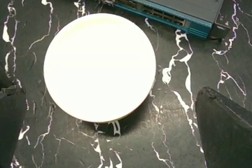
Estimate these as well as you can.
Hey, how wide's the white-lined round bowl seen at (99, 66)? Tell me briefly.
=> Approximately 11.8 cm.
How far from the camera would you say the white-lined round bowl seen at (99, 66) is? Tell me briefly.
=> About 31.9 cm.
